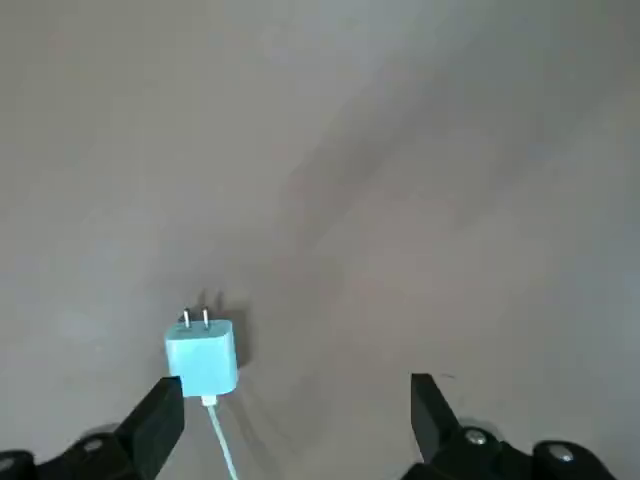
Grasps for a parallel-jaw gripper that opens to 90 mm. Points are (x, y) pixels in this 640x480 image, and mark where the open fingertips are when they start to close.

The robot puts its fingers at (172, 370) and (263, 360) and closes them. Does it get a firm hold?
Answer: Yes

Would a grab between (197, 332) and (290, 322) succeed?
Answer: No

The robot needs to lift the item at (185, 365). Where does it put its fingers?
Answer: [[161, 348], [251, 339]]

